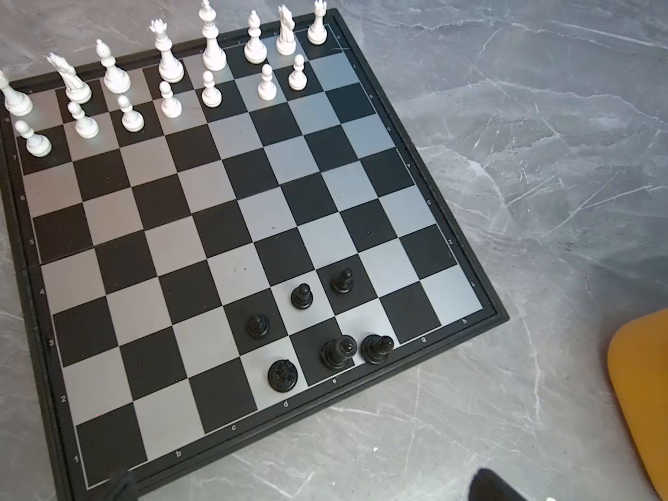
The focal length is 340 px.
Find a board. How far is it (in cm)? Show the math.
Location: (170, 225)
Edge pixels: (22, 300), (441, 198)
Span in the image = √((441 − 22)² + (300 − 198)²) = 431 px
Physical span ≈ 31.6 cm
Depth = focal length × physical span / span in the image = 340 × 31.6 / 431 = 24.9 cm
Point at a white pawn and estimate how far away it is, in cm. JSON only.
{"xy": [39, 145], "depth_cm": 25.5}
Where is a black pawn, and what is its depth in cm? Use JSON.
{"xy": [378, 345], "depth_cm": 21.2}
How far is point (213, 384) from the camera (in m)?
0.223
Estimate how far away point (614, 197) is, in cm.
32.1
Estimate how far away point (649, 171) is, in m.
0.334
